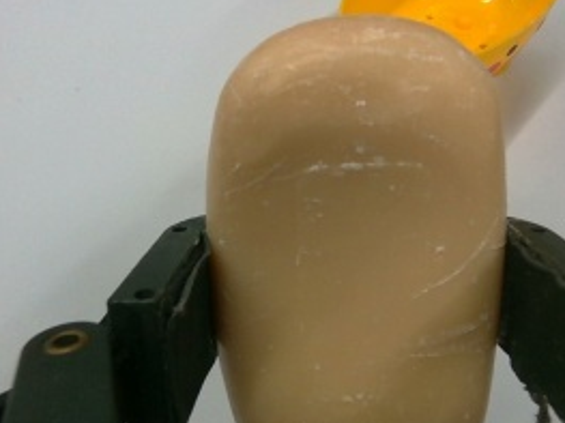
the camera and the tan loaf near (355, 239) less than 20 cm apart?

Yep

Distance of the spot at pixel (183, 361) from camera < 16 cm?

Yep

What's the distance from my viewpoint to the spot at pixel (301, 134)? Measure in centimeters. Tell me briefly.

That's 7.6 cm.

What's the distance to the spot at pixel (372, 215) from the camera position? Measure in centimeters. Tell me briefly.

7.7 cm, roughly.

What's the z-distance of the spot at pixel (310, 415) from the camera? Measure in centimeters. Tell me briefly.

Close to 8.1 cm.

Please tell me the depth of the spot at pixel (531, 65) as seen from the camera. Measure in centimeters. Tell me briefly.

It's about 25.3 cm away.

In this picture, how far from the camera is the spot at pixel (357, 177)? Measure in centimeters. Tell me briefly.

Somewhere near 7.6 cm.

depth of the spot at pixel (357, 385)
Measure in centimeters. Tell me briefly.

The depth is 7.9 cm.

